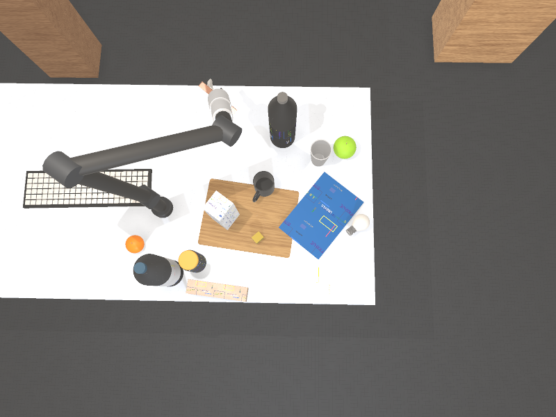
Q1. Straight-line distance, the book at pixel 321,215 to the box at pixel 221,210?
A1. 0.36 m

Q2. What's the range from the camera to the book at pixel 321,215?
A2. 1.45 m

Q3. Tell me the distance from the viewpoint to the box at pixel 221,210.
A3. 1.27 m

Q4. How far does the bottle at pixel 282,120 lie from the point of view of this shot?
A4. 1.27 m

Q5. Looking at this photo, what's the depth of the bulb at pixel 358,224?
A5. 1.40 m

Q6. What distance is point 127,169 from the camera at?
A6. 1.48 m

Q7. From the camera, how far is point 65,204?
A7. 1.46 m

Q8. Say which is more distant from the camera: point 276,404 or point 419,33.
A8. point 419,33

